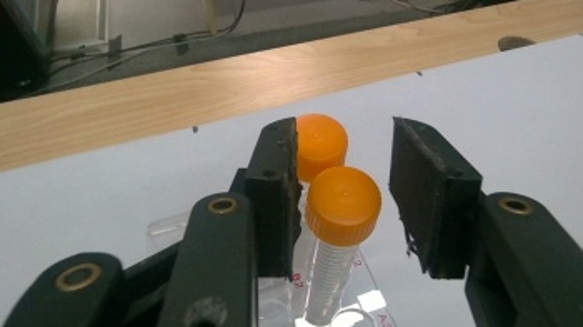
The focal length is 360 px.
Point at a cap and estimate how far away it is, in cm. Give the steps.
Pixel: (343, 206)
Endpoints: (343, 167), (343, 246)
Apparent size = 246 - 167 = 79 px
Actual size ≈ 1.9 cm
Depth = focal length × actual size / apparent size = 360 × 1.9 / 79 = 8.7 cm
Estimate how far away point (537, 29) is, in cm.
41.7
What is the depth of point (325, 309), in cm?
12.4
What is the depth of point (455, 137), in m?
0.28
